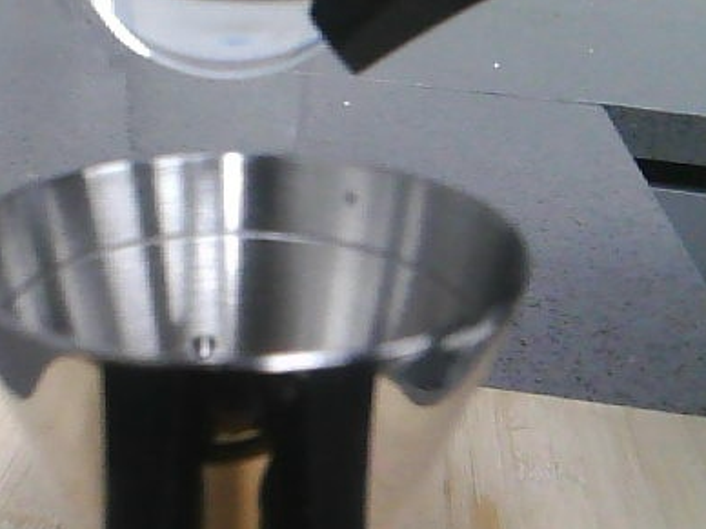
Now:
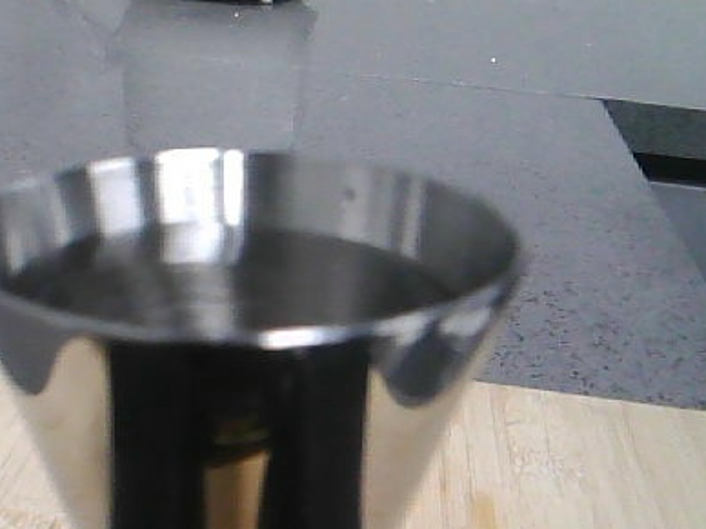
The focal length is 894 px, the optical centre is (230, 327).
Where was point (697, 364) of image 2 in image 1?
[700, 370]
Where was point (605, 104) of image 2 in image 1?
[606, 110]
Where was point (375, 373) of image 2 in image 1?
moved
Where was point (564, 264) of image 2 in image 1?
[567, 269]
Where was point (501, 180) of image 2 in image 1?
[503, 185]
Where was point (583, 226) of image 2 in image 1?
[585, 231]
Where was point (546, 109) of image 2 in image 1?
[548, 115]
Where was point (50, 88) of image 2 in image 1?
[53, 91]
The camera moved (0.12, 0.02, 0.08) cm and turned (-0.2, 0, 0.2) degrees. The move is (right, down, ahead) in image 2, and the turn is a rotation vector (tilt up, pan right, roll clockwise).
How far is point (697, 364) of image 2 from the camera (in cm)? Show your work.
Same point in image 1: (700, 370)
Lens distortion: small
Corrected for the turn = (700, 370) rotated by (0.2, 0, -0.2) degrees = (700, 365)
Disparity in x = 700 - 697 = 3 px, too small to triangulate
Depth ≈ 36.6 cm
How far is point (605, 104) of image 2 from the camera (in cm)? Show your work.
Same point in image 1: (606, 110)
Lens distortion: small
Corrected for the turn = (606, 110) rotated by (0.2, 0, -0.2) degrees = (606, 105)
Disparity in x = 606 - 605 = 1 px, too small to triangulate
Depth ≈ 70.8 cm
